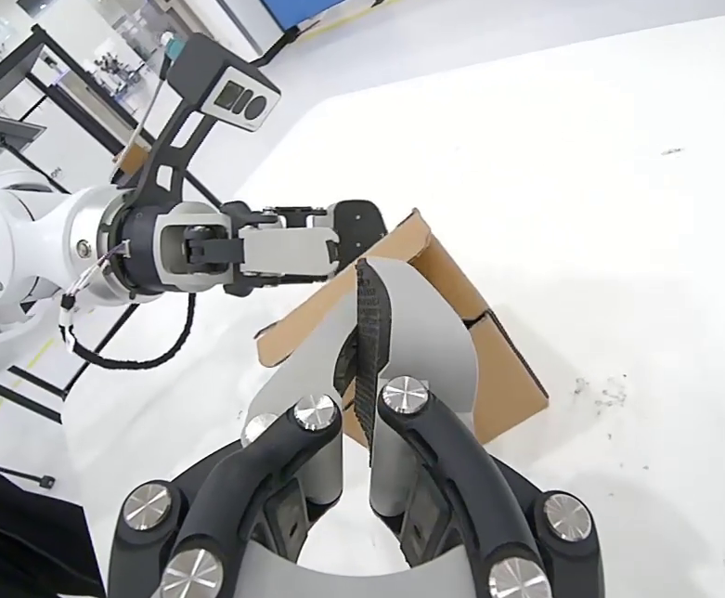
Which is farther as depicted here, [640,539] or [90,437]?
[90,437]

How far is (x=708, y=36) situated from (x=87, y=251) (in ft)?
1.476

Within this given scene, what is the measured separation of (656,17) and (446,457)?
1941mm

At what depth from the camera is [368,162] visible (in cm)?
48.2

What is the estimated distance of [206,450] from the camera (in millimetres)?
363

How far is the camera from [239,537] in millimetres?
71

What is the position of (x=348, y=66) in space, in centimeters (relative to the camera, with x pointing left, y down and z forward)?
(12.5, -152.7, 288.2)

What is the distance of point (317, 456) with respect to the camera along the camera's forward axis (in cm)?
8.7

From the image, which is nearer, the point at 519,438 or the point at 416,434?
the point at 416,434

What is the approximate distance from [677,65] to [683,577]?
0.325m

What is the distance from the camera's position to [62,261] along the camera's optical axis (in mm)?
266

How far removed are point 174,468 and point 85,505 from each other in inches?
5.08

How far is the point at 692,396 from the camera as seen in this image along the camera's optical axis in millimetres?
183

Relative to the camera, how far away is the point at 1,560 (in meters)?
0.625

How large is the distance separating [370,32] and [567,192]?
10.867ft

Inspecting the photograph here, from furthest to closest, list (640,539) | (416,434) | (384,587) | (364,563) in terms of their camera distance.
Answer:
(364,563)
(640,539)
(416,434)
(384,587)

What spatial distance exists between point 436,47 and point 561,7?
2.178ft

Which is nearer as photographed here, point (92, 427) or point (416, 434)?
point (416, 434)

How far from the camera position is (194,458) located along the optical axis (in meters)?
0.368

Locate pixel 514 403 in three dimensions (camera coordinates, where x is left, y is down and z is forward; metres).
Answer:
(-0.071, 0.052, 0.213)

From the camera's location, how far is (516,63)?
42.5 cm

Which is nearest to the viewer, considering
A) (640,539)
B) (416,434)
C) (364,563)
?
(416,434)

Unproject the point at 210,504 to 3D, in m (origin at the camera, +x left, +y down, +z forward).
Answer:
(0.025, 0.034, 0.073)
